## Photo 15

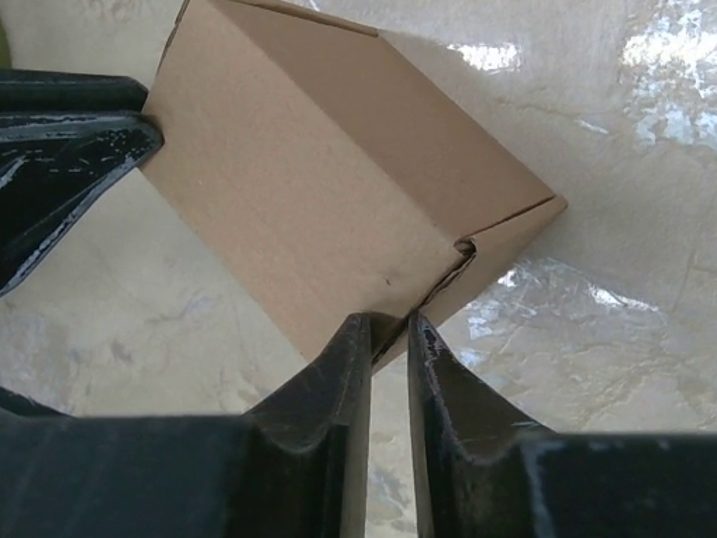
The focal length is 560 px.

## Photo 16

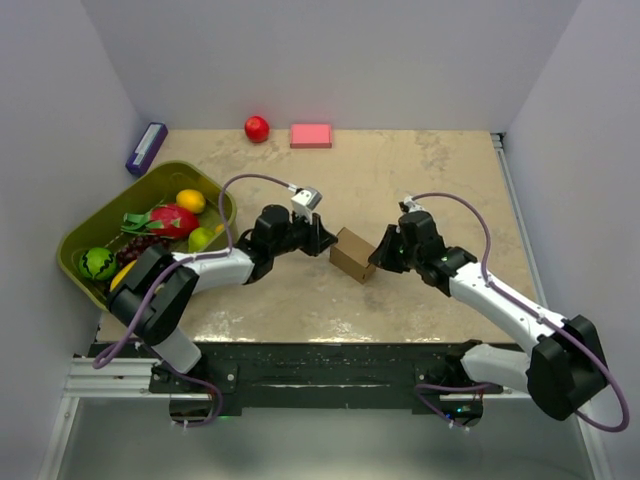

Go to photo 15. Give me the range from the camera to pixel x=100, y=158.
About 6.7 in

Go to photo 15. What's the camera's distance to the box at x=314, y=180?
About 5.8 in

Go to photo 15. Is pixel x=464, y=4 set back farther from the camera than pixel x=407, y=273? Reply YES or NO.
YES

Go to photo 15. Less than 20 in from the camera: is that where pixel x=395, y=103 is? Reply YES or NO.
YES

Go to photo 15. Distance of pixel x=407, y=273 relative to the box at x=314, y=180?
About 1.4 in

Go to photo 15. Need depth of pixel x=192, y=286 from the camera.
About 13.4 in

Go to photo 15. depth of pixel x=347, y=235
About 5.7 in

